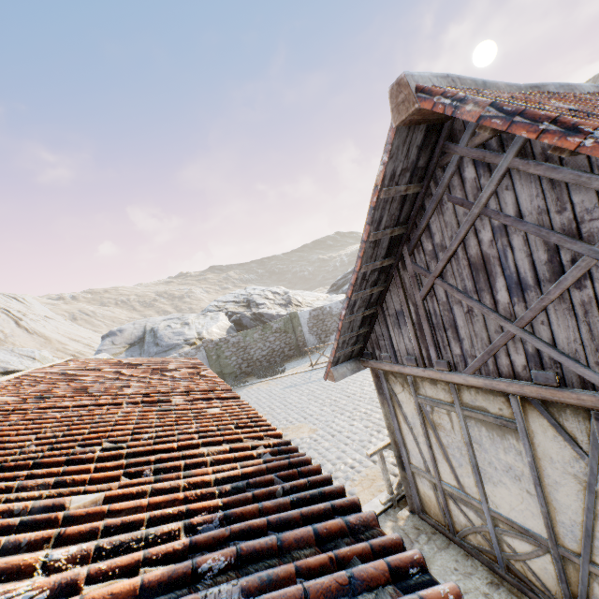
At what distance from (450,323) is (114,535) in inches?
138

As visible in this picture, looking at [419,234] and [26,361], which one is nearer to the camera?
[419,234]

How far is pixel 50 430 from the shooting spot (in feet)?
10.7

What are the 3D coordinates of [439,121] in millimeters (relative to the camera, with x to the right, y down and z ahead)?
(1319, -1680, 2822)

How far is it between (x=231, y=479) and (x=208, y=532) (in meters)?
0.68

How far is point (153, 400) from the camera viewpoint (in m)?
4.75

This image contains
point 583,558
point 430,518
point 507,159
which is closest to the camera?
point 507,159

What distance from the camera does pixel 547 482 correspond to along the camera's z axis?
3.26m

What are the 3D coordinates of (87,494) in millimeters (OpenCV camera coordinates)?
(-1493, 1374, 2109)

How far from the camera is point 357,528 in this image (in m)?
1.81

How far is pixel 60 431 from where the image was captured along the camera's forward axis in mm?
3285

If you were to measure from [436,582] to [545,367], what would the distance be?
7.08 ft

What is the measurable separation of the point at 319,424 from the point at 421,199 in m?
8.79

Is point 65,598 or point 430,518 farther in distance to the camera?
point 430,518

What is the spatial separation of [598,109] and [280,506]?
13.1 ft

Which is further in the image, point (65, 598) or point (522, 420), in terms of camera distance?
point (522, 420)

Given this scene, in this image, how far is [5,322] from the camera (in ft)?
114

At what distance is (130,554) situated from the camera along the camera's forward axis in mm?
1490

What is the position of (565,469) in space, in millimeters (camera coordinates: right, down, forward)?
(2723, 1737, 3062)

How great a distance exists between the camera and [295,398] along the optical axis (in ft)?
44.2

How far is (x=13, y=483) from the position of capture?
7.09 ft

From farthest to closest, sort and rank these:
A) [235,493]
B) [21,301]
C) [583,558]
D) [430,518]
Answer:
[21,301], [430,518], [583,558], [235,493]

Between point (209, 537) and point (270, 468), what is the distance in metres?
0.93
